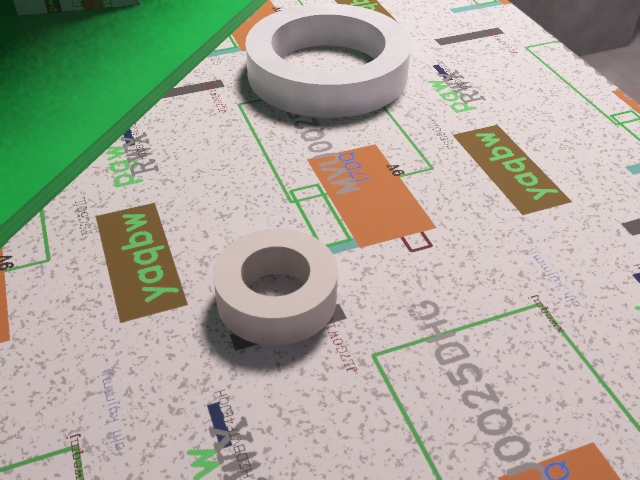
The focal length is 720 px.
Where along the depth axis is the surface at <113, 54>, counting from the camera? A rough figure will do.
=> 49 cm.
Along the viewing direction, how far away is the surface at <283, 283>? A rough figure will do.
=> 35 cm.
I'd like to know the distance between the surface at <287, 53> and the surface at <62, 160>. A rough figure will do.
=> 19 cm.
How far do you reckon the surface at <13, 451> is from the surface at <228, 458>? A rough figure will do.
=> 9 cm.
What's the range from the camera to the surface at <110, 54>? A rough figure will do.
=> 49 cm.
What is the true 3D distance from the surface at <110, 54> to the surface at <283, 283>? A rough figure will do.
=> 24 cm.
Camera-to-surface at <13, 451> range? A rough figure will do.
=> 28 cm.
